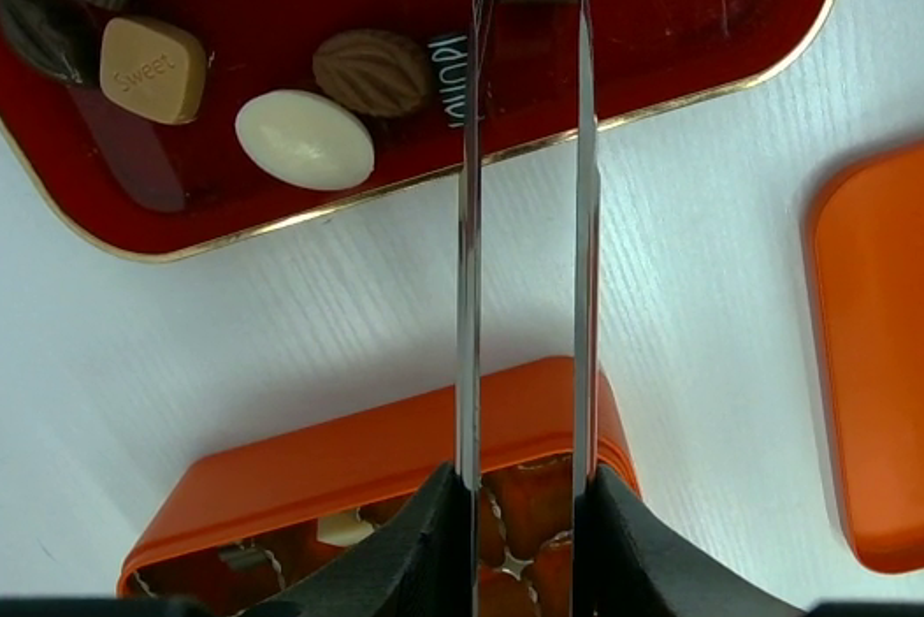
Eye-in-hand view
### For the quickest grab of the tan square, should the gripper parked at the right or left edge of the picture be used?
left

### Which way, right or left, should you tell someone standing in front of the camera and facing it to turn so the tan square is straight ahead?
right

